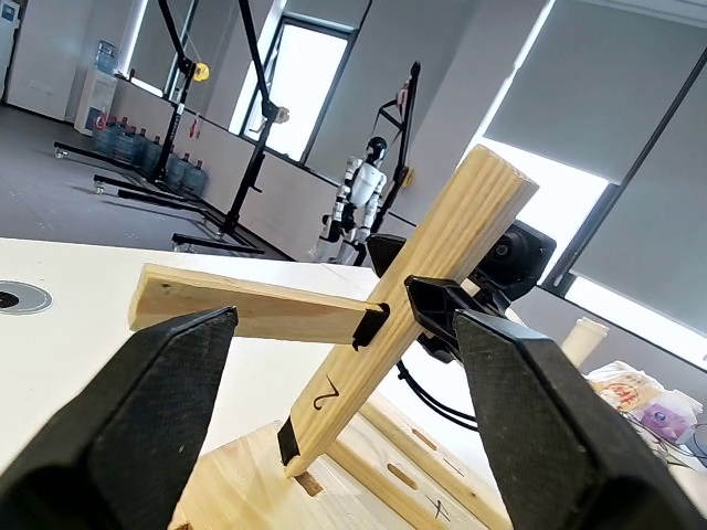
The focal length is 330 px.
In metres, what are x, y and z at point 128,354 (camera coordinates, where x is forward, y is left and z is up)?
(0.064, 0.043, -0.012)

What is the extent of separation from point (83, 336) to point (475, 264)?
34.5 centimetres

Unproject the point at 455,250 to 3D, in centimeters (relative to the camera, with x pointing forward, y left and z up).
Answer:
(15.9, -4.9, 1.9)

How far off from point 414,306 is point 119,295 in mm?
378

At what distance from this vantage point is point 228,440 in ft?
0.91

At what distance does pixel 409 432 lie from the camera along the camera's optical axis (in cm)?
36.7

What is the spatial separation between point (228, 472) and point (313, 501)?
0.207 ft

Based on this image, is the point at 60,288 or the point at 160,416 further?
the point at 60,288

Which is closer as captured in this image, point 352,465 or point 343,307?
point 343,307

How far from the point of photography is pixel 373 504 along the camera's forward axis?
0.27 m

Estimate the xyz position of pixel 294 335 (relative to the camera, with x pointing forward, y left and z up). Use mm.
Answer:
(169, 30, -23)

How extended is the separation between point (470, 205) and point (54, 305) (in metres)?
0.39

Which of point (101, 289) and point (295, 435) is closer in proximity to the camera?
point (295, 435)

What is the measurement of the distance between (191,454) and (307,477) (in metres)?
0.21

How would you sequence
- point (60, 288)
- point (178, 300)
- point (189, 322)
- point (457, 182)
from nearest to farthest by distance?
point (189, 322) → point (178, 300) → point (457, 182) → point (60, 288)

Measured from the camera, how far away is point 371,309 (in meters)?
0.19

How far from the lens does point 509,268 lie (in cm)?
20.6

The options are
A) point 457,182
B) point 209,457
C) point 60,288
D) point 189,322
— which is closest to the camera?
point 189,322

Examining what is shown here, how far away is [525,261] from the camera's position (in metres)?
0.20

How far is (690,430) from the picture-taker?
867 mm

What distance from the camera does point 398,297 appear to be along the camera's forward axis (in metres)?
0.18

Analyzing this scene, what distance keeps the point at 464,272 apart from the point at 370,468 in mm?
213

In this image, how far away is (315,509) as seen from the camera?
9.14 inches
